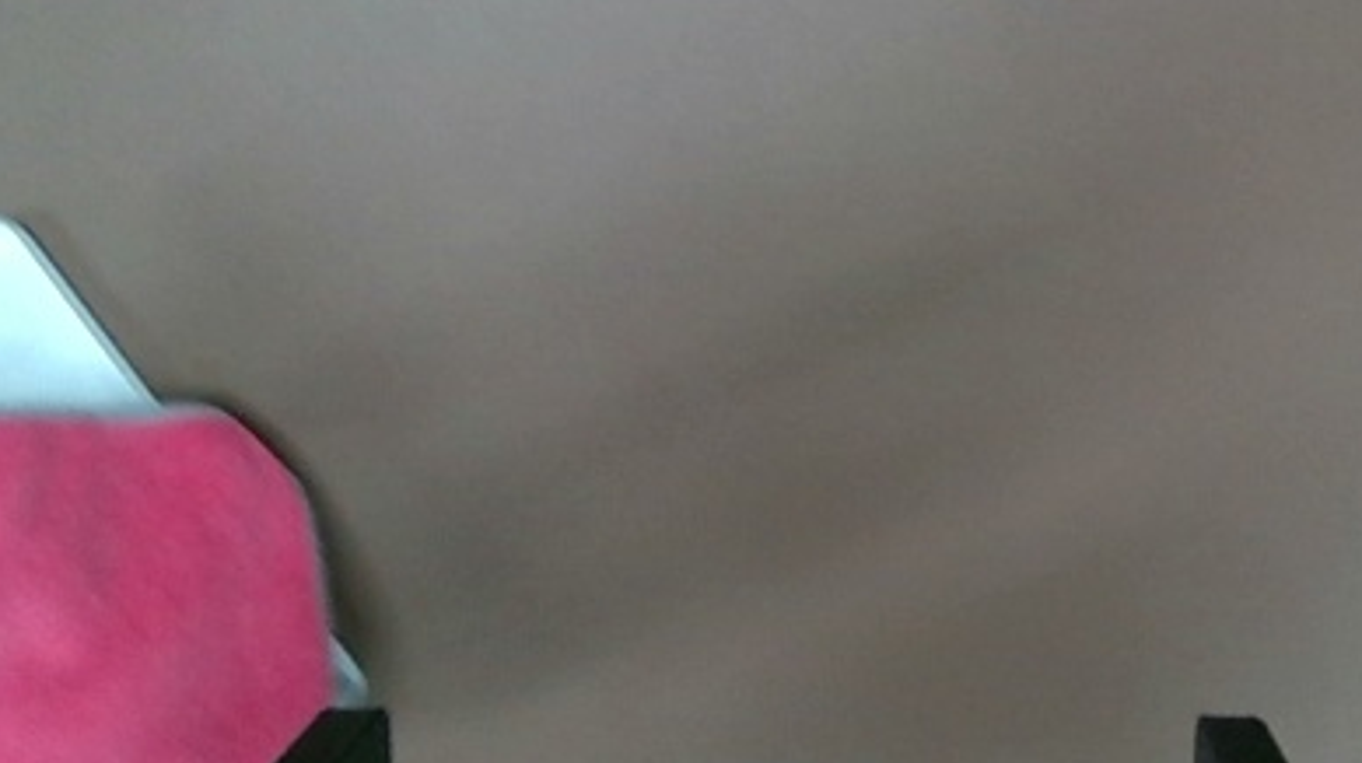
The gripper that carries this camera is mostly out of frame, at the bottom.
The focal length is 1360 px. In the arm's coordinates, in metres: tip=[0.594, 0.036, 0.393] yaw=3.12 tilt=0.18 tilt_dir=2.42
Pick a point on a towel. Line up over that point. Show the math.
Towel: pixel (54, 666)
Where the gripper would land: (729, 184)
Offset right in the picture ≈ -0.229 m
Offset up in the picture ≈ -0.133 m
Picture right, in the arm's axes = (cos(yaw), sin(yaw)) = (cos(3.12), sin(3.12)) = (-1.000, 0.022)
Picture up, in the arm's axes = (-sin(yaw), cos(yaw)) = (-0.022, -1.000)
Move = offset right × picture right + offset up × picture up = -0.229 × (-1.000, 0.022) + (-0.133) × (-0.022, -1.000) = (0.232, 0.128) m
Target = tip + move = (0.594, 0.036) + (0.232, 0.128) = (0.826, 0.164) m
Distance to move = √(0.232² + 0.128²) = 0.265 m
Lined up to begin with (within 0.02 m)? 0.265 ≥ 0.02, so no
